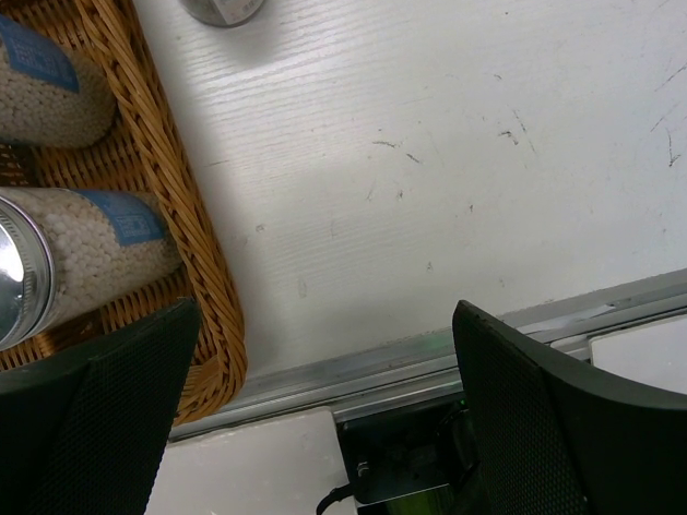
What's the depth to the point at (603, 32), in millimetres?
284 mm
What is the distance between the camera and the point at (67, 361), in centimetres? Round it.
9 cm
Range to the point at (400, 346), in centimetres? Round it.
32 cm
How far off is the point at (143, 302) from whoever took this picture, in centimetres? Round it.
29 cm
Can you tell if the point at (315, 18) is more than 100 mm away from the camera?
yes
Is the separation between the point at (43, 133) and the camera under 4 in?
no
